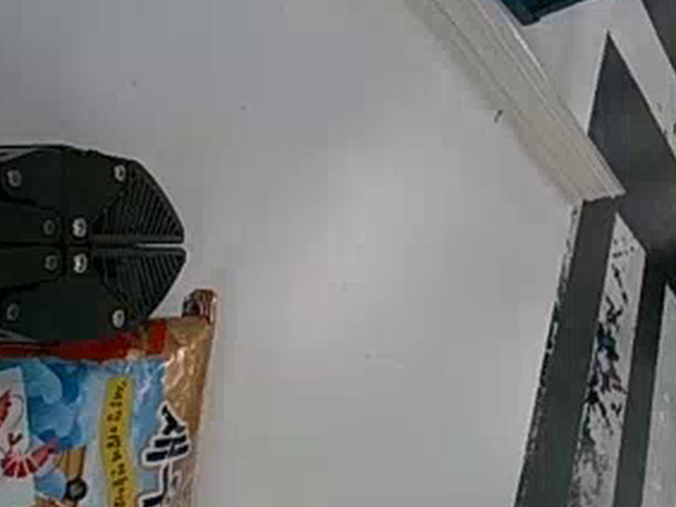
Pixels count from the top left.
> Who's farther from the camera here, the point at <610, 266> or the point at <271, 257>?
point at <610, 266>
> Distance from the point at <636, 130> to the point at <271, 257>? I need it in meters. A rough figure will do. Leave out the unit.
3.0
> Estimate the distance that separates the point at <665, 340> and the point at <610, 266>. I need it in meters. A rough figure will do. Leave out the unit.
0.8
